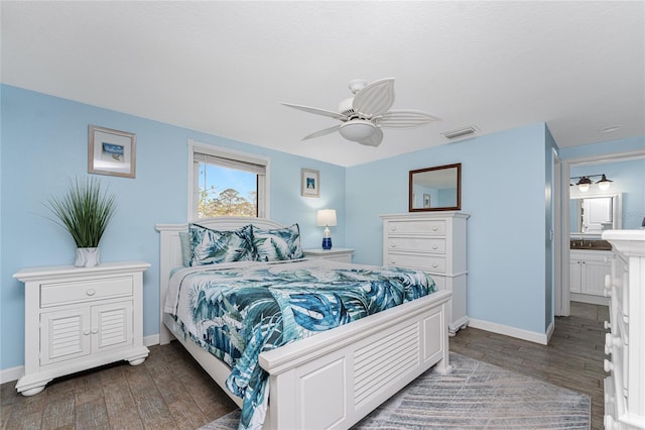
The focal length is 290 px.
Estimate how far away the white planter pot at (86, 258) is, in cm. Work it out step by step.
Opposite edges: (75, 257), (99, 257)
Actual span ≈ 19.7 cm
Span in the image = 99 - 75 = 24 px
Depth = focal length · actual span / span in the image = 290 · 19.7 / 24 = 238.0 cm
